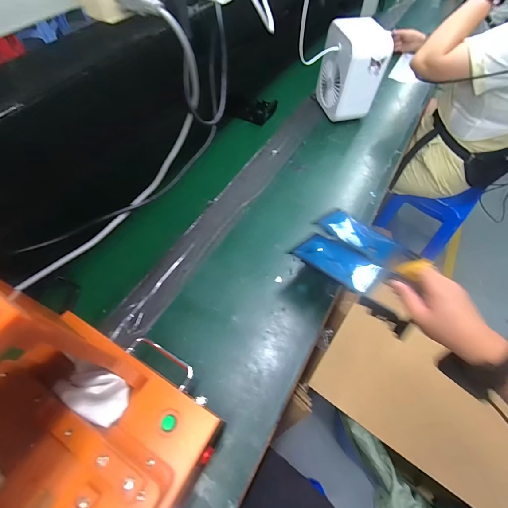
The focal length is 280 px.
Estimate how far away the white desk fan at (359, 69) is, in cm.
78.6
